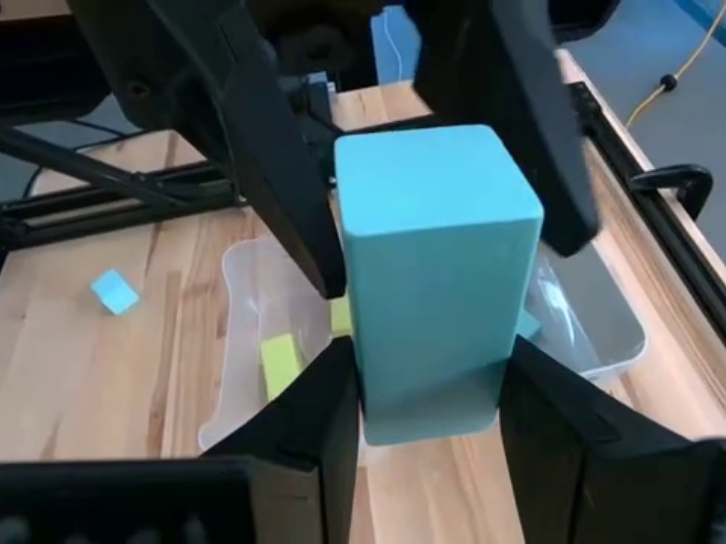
Input: What depth would a depth sensor at the camera report for the point at column 392, row 352, in inches?
Output: 3.5 inches or so.
Input: depth of the point at column 616, row 138
Report lengths in inches.
Output: It's roughly 21.8 inches from the lens.
Input: Measure the straight-line distance from the point at column 392, row 352 to the point at column 366, row 363. Report lengths in inches.
Output: Approximately 0.2 inches.
Input: the depth at the point at column 593, row 520, in inches?
Output: Maybe 2.4 inches.
